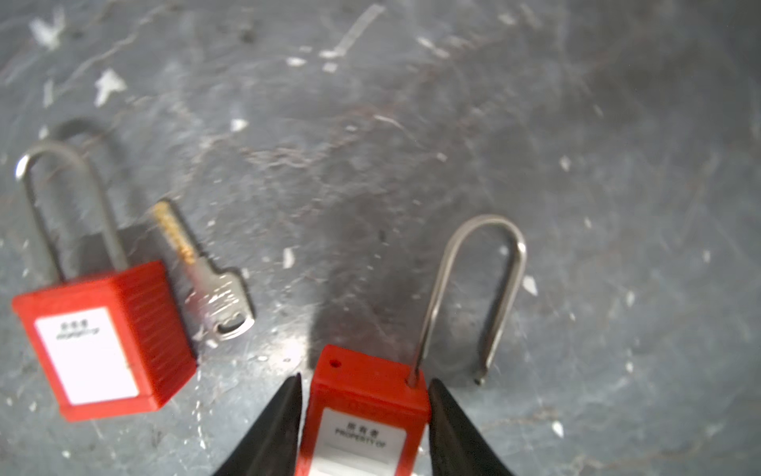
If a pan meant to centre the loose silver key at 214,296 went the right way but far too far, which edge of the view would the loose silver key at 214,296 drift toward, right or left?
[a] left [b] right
b
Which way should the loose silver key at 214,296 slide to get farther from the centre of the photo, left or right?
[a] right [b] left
b
